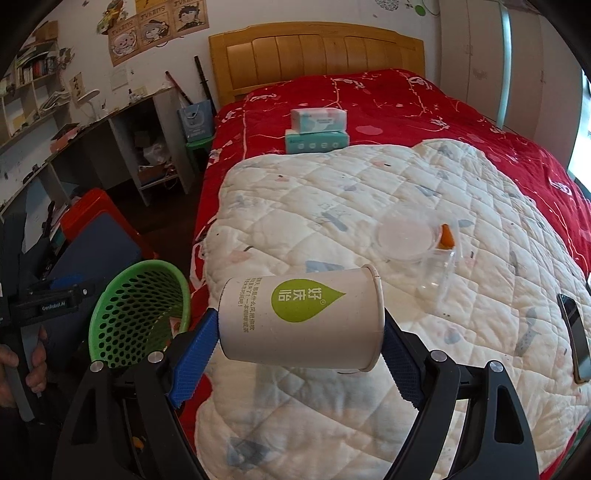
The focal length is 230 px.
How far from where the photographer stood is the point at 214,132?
147.0cm

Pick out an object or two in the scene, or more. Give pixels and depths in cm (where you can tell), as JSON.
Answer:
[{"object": "dark phone", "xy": [576, 332]}, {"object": "green drop-shaped logo", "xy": [301, 319], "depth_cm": 9.8}, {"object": "red patterned bedspread", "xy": [399, 100], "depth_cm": 105.8}, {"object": "wooden headboard", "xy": [314, 52]}]

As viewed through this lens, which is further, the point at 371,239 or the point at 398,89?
the point at 398,89

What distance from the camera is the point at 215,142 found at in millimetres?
908

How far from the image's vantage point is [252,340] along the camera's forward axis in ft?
0.327

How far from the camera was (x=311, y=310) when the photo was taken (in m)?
0.099

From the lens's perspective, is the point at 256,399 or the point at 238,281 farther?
the point at 256,399

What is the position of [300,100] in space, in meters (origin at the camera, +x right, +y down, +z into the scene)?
(0.029, -0.790, 0.999)

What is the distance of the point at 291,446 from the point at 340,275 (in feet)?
0.480

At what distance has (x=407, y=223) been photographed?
304 millimetres

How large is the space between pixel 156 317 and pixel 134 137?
1.438 m

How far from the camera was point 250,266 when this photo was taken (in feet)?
0.841

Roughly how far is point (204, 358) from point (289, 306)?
1.79 inches

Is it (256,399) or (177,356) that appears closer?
(177,356)

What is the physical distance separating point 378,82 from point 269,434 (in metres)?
1.764

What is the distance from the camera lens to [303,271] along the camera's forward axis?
0.795 feet

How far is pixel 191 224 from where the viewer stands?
1.231 m

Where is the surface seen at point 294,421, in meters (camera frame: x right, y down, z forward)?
(-0.001, 0.135, 0.143)
